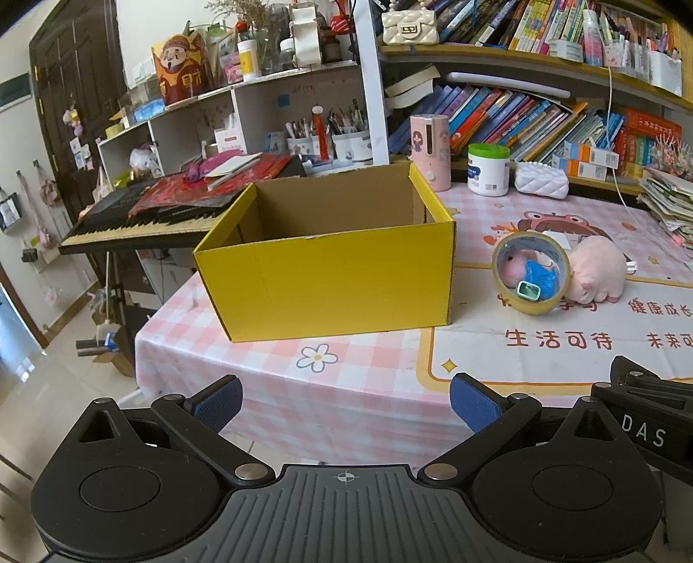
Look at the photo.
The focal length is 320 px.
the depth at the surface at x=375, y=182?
0.455m

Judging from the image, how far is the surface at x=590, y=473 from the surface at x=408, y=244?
0.235m

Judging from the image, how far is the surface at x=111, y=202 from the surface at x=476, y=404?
1.274m

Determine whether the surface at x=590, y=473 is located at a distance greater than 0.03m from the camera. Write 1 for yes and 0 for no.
1

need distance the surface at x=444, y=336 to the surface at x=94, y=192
2.093m

